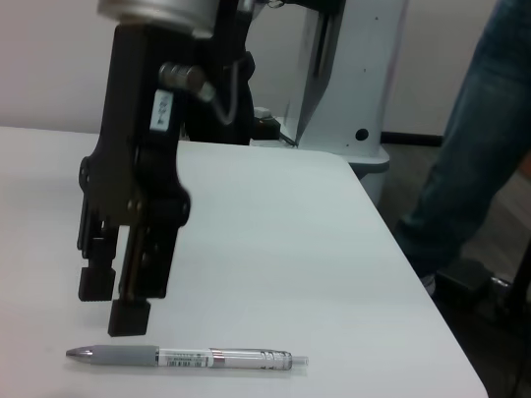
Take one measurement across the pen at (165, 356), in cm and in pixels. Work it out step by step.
Real size: about 15.3 cm
Edges: (66, 354), (307, 361)
Apparent size = sqrt((307 - 66)^2 + (361 - 354)^2) = 241 px
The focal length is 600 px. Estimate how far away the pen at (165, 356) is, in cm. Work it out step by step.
Depth = focal length * real size / apparent size = 600 * 15.3 / 241 = 38.1 cm
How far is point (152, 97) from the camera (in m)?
0.264
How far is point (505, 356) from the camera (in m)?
1.599
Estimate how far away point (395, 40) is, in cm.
189.1
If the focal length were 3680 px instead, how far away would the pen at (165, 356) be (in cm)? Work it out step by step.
Depth = focal length * real size / apparent size = 3680 * 15.3 / 241 = 233.6 cm
